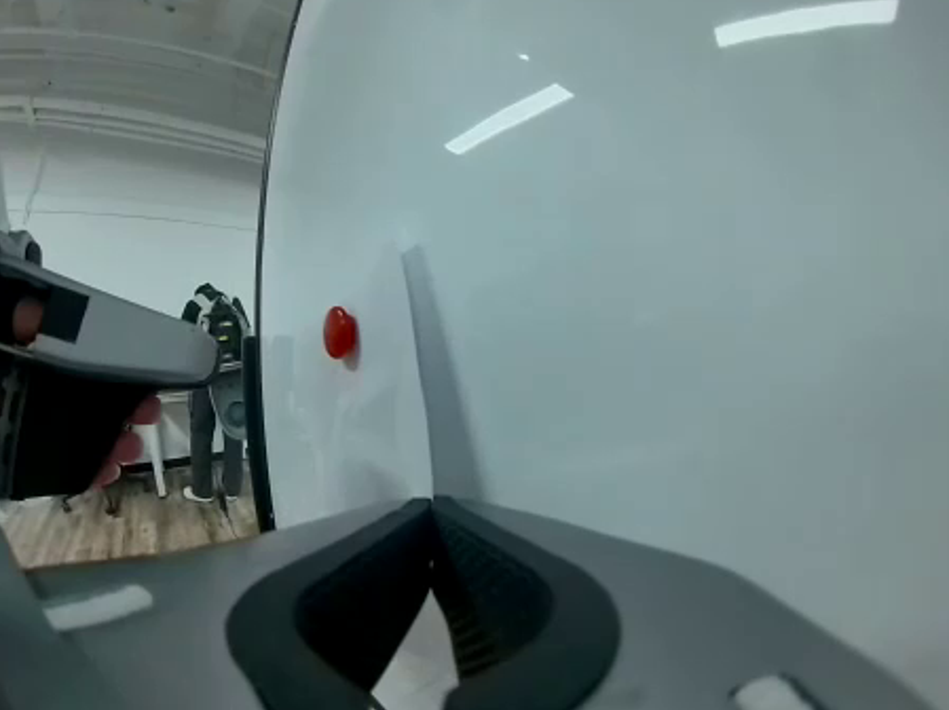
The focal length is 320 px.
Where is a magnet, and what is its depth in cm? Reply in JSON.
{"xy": [341, 334], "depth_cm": 17.4}
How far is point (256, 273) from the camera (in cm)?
34.5
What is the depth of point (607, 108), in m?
0.075
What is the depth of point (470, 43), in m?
0.111
